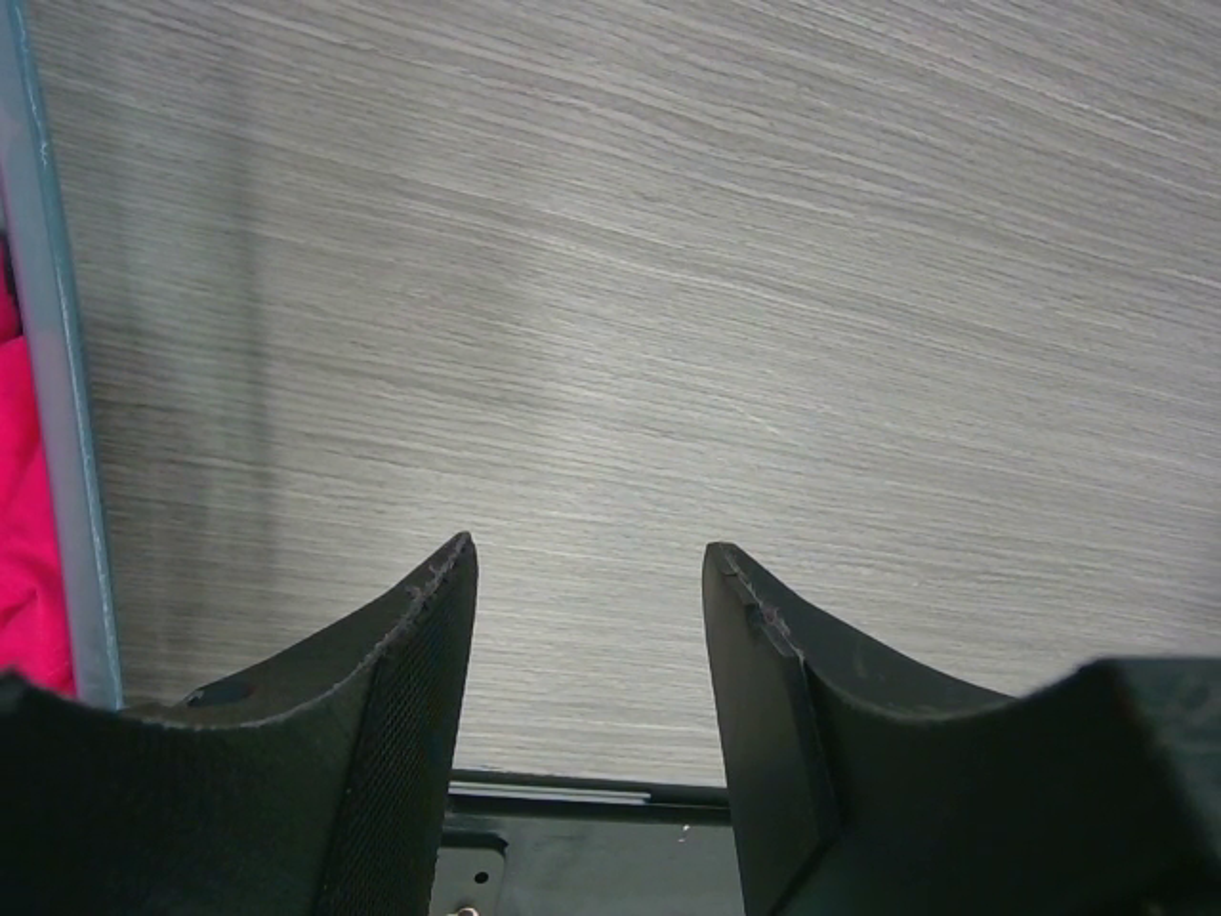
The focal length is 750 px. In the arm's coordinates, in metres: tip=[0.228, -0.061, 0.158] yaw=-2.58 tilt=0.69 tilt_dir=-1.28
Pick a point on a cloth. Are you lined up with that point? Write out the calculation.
Cloth: pixel (35, 647)
Where the gripper would land, going straight down: (516, 427)
Offset right in the picture ≈ -0.144 m
Offset up in the picture ≈ -0.049 m
Picture right, in the arm's axes = (cos(yaw), sin(yaw)) = (cos(-2.58), sin(-2.58)) = (-0.846, -0.533)
Picture up, in the arm's axes = (-sin(yaw), cos(yaw)) = (0.533, -0.846)
Move = offset right · picture right + offset up · picture up = -0.144 · (-0.846, -0.533) + (-0.049) · (0.533, -0.846) = (0.096, 0.118) m
New position = tip + move = (0.228, -0.061) + (0.096, 0.118) = (0.324, 0.057) m
Distance to move = √(0.096² + 0.118²) = 0.152 m
Lined up (within 0.02 m)? 0.152 ≥ 0.02, so no
